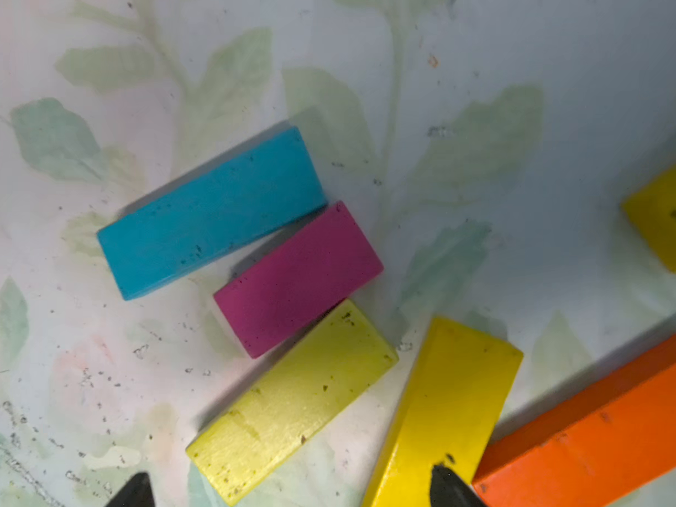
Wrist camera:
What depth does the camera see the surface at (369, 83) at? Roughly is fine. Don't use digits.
six inches
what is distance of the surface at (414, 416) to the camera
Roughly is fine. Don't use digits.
five inches
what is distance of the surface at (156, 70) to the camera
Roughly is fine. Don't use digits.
six inches
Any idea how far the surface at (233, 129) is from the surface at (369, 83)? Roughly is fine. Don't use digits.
two inches
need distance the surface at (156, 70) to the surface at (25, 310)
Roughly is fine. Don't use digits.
five inches
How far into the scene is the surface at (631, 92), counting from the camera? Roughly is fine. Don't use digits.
six inches
